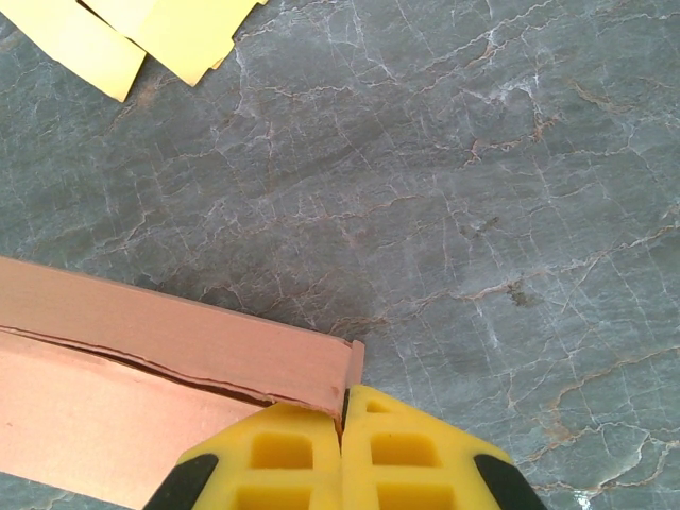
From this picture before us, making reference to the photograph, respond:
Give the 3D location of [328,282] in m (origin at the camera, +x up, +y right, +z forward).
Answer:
(-0.016, -0.008, 0.215)

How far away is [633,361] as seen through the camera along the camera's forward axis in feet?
0.60

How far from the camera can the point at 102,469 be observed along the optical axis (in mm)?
110

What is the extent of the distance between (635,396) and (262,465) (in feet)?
0.60

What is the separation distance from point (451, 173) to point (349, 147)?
55 mm

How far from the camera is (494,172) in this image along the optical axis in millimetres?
202

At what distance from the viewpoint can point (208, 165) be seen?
235 mm

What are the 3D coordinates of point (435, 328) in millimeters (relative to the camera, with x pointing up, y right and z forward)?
(-38, 44, 203)

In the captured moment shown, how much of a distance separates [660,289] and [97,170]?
30.6cm

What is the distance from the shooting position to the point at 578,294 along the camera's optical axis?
0.624ft

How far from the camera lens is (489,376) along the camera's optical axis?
19.6cm

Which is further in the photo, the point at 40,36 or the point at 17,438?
the point at 40,36

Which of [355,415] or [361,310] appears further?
[361,310]

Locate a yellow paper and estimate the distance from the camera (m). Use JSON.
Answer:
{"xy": [159, 27], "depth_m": 0.220}

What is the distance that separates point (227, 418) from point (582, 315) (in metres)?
0.16

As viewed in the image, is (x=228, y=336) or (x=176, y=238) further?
(x=176, y=238)

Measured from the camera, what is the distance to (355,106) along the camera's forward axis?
22.0 cm

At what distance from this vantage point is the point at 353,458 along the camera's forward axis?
0.06 m
